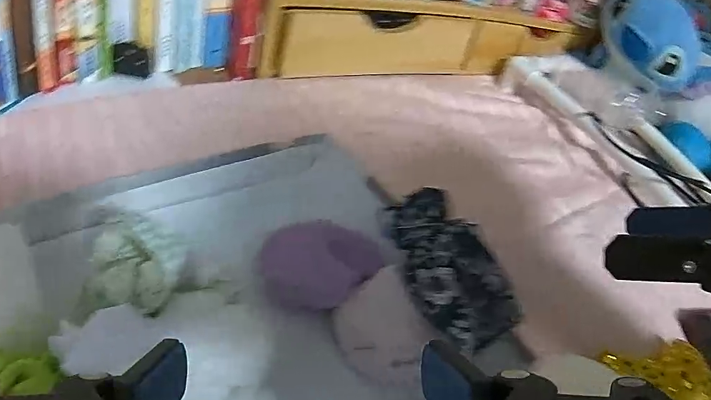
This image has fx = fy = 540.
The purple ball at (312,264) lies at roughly 29 centimeters from the camera.
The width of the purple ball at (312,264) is 7 centimeters.
